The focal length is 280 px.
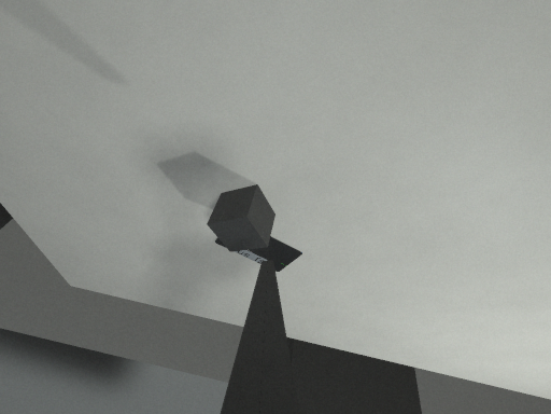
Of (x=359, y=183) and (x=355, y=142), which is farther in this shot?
(x=359, y=183)

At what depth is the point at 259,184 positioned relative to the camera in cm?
23.9

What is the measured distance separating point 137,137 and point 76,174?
0.097 metres

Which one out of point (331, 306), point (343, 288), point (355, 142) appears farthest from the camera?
point (331, 306)

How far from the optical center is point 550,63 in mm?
144

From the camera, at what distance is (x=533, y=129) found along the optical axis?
6.63 inches

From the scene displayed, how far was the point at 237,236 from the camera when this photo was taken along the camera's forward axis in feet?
0.764

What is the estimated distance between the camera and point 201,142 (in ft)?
0.716

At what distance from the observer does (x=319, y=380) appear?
148.0cm

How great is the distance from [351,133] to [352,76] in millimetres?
38

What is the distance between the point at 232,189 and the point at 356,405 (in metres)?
1.639

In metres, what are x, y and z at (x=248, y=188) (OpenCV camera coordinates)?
(-0.024, -0.017, 0.241)

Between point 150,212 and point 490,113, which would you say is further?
point 150,212

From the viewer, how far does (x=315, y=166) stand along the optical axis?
216 millimetres

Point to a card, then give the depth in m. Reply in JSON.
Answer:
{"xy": [272, 252], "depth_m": 0.307}

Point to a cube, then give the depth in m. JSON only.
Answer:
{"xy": [242, 219], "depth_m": 0.216}

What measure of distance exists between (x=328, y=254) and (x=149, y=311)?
102.06 inches

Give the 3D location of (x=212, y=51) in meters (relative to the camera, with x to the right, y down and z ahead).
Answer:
(-0.038, -0.095, 0.168)

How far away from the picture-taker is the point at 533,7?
0.130m
